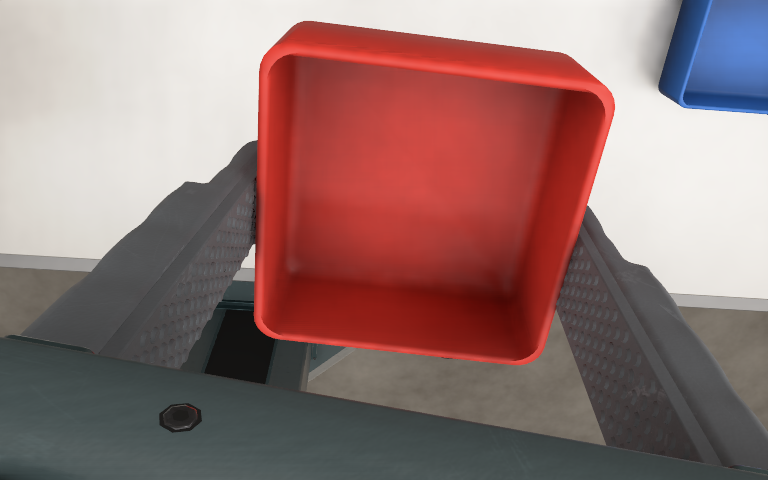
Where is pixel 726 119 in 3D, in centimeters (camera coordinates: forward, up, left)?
(48.2, 9.4, -26.8)

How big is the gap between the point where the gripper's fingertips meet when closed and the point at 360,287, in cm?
3.6

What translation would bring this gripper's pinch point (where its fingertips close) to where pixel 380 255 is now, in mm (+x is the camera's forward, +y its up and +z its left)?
(10, -18, 11)

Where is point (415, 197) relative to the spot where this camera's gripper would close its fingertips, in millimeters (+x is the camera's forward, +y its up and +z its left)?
(-1, 2, -1)

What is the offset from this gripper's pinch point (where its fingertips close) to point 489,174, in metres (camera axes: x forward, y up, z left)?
(-0.005, 0.009, -0.025)

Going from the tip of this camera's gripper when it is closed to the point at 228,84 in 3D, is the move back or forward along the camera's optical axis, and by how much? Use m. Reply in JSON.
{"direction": "forward", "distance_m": 0.256}

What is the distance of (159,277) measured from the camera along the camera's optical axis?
117 millimetres

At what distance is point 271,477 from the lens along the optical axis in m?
0.066

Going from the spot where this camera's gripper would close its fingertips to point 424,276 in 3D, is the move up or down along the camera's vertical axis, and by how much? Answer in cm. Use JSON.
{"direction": "down", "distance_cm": 2.6}

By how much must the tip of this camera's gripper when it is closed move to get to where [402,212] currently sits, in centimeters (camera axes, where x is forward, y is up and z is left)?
(0.2, -0.3, 0.3)

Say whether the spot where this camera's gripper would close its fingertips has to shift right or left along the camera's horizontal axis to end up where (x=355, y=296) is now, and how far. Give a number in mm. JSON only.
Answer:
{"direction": "left", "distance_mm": 20}

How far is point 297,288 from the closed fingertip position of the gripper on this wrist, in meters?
0.049

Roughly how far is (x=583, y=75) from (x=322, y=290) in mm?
109

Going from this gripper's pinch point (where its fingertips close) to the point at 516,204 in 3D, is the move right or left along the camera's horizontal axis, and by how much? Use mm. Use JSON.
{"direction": "right", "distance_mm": 35}

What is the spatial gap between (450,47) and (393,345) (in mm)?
90

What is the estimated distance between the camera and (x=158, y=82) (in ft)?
1.516

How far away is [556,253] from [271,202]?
0.276 feet

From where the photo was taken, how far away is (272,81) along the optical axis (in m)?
0.156

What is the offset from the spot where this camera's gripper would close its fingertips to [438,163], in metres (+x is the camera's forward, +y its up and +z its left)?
(-0.006, 0.013, -0.008)

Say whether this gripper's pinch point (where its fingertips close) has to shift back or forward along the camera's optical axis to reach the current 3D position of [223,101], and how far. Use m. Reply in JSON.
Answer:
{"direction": "forward", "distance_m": 0.262}
